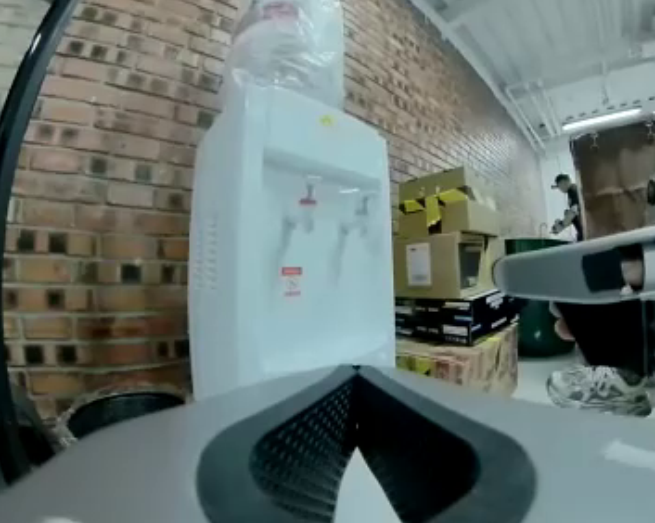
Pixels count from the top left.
If you measured from the camera, how much farther would the point at (x=398, y=91) be than the point at (x=232, y=217)?
Around 95 centimetres deeper.
Estimate the distance from the camera to the point at (x=557, y=344).
The point at (x=557, y=344) sits about 130 centimetres away.
Of the point at (x=119, y=180) and the point at (x=238, y=253), which lies nearer to the camera?
The point at (x=238, y=253) is the nearer one.
